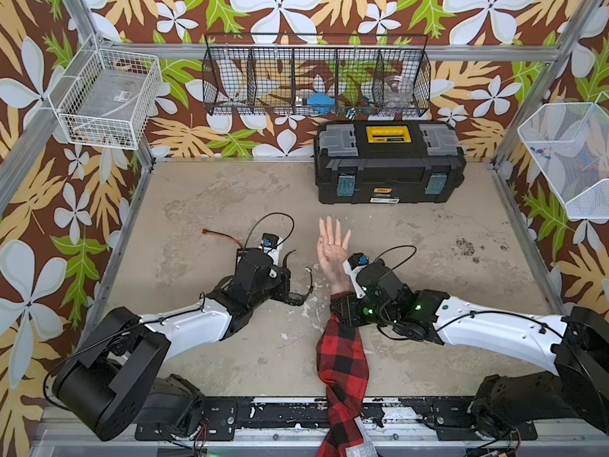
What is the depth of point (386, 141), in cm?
103.5
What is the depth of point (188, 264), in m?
0.98
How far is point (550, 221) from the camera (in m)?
1.01
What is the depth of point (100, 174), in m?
0.99
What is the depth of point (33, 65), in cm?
74.6
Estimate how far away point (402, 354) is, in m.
0.85
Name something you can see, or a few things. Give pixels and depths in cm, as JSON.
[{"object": "black wire basket", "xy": [272, 76], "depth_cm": 99.6}, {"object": "black deli toolbox", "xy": [358, 161], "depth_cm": 98.6}]
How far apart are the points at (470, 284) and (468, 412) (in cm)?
30.9
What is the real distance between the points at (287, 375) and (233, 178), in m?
0.62
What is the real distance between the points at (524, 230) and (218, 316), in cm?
96.1
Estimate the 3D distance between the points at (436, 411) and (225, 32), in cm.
100.0
